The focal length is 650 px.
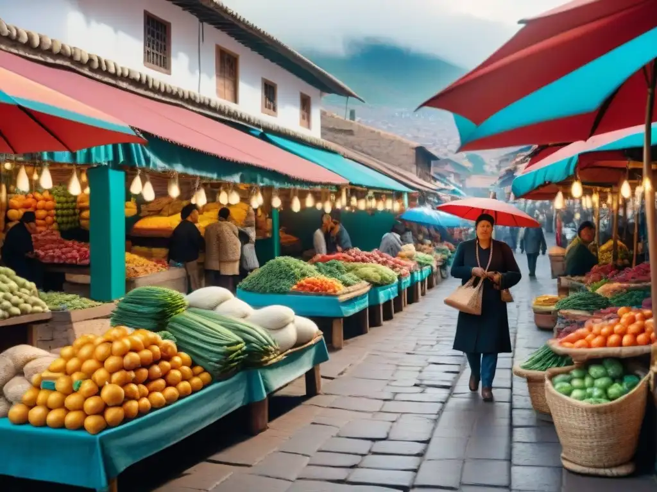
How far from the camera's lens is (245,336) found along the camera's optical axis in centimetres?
532

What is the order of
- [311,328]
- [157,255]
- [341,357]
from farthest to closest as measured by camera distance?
[157,255], [341,357], [311,328]

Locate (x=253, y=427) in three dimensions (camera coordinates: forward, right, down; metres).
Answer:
(5.54, -0.64, 1.56)

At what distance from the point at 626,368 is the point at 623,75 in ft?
8.39

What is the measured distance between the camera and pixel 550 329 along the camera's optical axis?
10.6 metres

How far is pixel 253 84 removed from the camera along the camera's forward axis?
15.9 meters

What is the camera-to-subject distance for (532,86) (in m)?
3.03

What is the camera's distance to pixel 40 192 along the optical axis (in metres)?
12.0

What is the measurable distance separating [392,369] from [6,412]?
4813 millimetres

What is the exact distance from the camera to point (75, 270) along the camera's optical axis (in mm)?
9805

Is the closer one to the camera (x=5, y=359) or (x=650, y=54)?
(x=650, y=54)

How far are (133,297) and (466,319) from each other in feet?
11.1

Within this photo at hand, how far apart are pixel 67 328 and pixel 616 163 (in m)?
7.11

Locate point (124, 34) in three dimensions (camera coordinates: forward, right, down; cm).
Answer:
(1059, -334, -347)

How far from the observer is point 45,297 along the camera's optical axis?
7.74 metres

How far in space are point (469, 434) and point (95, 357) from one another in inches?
122

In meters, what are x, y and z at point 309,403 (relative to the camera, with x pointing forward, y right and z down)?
(6.47, -0.19, 1.58)

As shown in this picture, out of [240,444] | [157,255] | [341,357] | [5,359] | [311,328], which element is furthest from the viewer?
[157,255]

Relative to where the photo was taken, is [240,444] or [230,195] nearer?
[240,444]

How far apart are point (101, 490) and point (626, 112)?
4.32 m

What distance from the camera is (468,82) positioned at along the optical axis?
10.2 ft

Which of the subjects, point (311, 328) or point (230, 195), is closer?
point (311, 328)

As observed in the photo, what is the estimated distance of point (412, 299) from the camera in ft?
50.2
